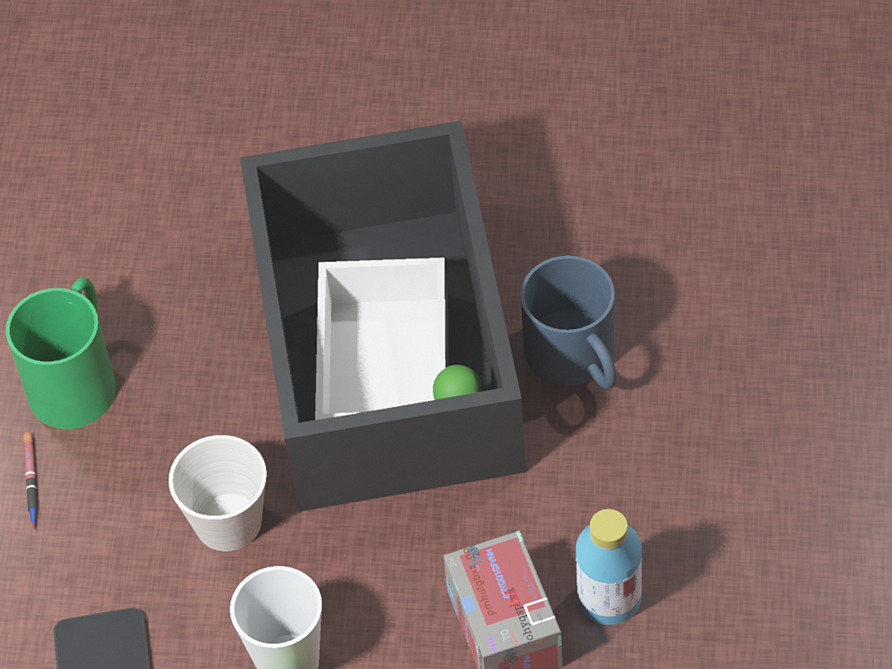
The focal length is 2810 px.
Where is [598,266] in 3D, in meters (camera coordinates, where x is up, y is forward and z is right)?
(0.060, 2.459, 0.134)

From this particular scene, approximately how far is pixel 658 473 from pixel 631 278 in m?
0.21

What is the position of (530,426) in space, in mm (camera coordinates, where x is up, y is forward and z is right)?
(-81, 2471, 75)

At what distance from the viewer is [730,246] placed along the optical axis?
101.03 inches

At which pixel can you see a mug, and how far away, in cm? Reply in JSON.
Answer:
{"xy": [59, 338], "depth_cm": 251.2}

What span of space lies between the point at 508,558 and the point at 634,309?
31.7 cm

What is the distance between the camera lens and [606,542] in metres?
2.27

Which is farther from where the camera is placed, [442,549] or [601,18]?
[601,18]

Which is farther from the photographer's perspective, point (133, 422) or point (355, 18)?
point (355, 18)

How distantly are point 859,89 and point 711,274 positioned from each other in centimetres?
25.7

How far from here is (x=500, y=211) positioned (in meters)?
2.60

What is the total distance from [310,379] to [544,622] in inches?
13.95

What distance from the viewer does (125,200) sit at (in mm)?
2634

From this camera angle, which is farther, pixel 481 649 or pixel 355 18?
pixel 355 18

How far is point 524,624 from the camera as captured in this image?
7.513ft

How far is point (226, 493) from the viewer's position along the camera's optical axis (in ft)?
8.02

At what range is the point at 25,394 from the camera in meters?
2.49

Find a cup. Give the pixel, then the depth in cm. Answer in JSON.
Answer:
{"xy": [220, 490], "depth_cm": 244.0}

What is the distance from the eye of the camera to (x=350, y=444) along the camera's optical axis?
2360mm
